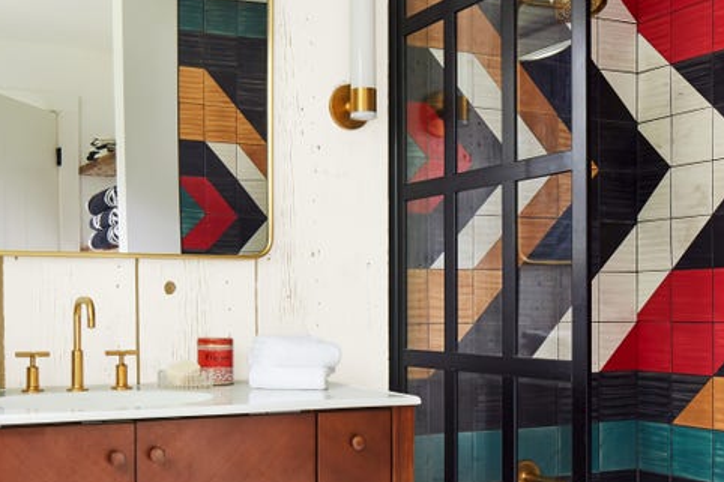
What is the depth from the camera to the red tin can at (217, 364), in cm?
235.7
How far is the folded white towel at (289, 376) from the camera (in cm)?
218.0
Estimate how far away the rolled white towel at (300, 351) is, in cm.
220.1
